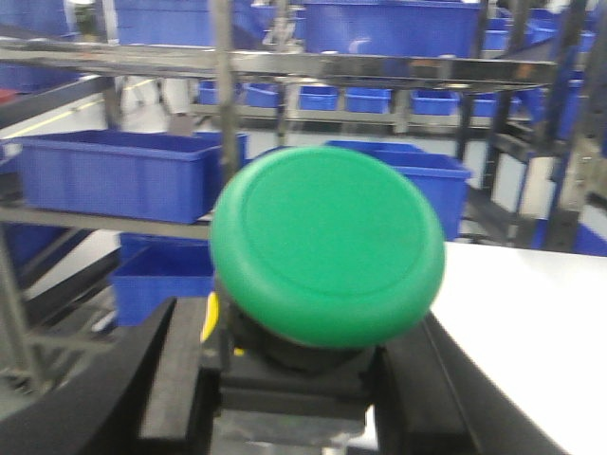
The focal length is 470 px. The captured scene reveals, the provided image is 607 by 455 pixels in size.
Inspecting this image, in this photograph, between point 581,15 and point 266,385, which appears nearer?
point 266,385

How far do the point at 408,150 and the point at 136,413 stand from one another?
5.367 ft

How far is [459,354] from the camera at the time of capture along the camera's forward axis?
90mm

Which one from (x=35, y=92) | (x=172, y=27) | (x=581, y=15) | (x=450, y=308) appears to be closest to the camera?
(x=450, y=308)

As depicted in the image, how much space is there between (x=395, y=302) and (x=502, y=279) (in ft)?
2.752

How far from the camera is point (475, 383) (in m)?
0.082

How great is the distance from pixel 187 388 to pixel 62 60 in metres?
1.112

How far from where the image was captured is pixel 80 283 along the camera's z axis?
64.22 inches

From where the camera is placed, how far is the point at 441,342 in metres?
0.094

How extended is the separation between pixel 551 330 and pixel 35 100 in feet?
4.746

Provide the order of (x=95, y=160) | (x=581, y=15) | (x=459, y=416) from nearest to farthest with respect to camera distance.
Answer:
(x=459, y=416) → (x=581, y=15) → (x=95, y=160)

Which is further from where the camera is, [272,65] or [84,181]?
[84,181]

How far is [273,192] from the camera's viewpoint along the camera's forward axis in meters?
0.079

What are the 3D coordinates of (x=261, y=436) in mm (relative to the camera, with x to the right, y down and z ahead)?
(-7, 53, 109)

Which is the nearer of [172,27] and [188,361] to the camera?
[188,361]

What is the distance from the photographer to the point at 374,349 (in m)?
0.096

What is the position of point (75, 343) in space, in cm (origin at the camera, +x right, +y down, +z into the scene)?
(-62.5, 39.3, 136.2)

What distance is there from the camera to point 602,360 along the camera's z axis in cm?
64.3

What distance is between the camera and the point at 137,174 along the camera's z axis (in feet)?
3.564

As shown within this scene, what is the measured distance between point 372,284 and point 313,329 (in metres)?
0.011

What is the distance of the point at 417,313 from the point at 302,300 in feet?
0.063

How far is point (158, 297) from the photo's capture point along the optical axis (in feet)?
4.528

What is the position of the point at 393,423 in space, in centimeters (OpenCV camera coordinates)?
(1.8, 3.8, 8.3)
